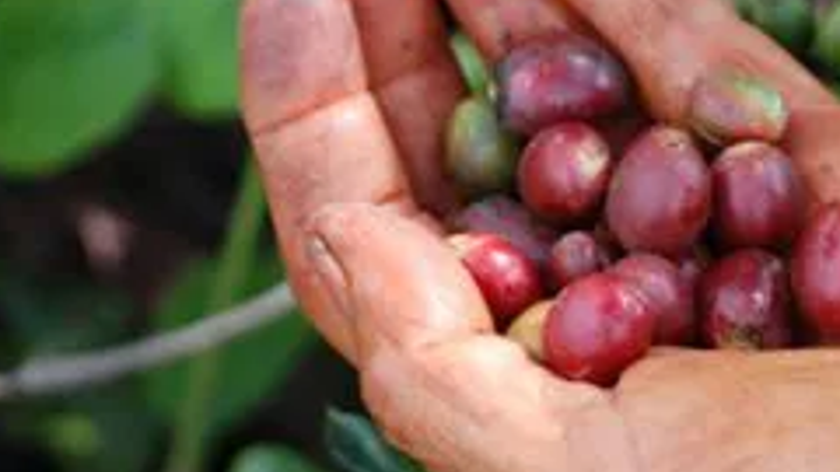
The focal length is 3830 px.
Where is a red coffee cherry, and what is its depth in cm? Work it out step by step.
Pixel: (561, 85)
Edges: (495, 92), (628, 78)
Size in pixels = sqrt((628 - 495)^2 + (92 - 78)^2) = 134 px
True size ≈ 1.6 cm
Depth = focal length * true size / size in pixels = 3830 * 1.6 / 134 = 45.7 cm
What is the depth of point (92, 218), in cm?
64.9
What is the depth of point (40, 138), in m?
0.603
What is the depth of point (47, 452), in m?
0.673
